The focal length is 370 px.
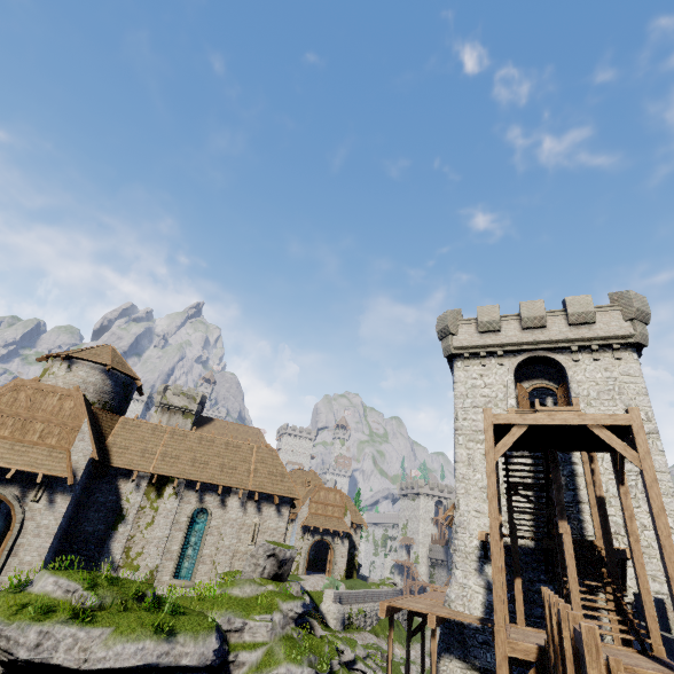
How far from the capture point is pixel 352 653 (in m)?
21.4

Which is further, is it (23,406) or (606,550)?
(23,406)

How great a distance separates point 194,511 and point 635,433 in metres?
22.7

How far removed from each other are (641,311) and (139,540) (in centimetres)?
3118

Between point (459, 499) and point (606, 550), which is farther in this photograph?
point (459, 499)

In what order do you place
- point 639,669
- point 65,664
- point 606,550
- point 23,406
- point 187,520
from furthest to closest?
point 187,520
point 23,406
point 606,550
point 65,664
point 639,669

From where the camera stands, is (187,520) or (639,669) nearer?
(639,669)

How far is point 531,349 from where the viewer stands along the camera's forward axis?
72.4 ft

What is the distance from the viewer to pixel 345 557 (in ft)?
135

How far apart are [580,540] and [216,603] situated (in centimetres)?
1602

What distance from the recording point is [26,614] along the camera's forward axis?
11934 millimetres

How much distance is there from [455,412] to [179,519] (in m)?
17.9

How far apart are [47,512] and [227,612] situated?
9907 mm

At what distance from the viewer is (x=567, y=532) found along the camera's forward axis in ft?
38.6

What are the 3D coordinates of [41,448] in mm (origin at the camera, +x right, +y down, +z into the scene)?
(-14730, 5637, 18501)

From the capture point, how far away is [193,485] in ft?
75.2

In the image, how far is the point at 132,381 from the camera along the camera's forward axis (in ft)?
85.1

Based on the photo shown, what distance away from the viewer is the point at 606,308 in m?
21.3

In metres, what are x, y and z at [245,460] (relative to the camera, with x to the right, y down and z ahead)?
(-6.25, 8.57, 25.27)

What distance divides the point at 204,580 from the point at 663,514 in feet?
72.8

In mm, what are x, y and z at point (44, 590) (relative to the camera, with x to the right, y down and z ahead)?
(-10383, 9054, 13050)

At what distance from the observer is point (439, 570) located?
73728 mm

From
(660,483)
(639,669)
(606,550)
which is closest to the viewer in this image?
(639,669)
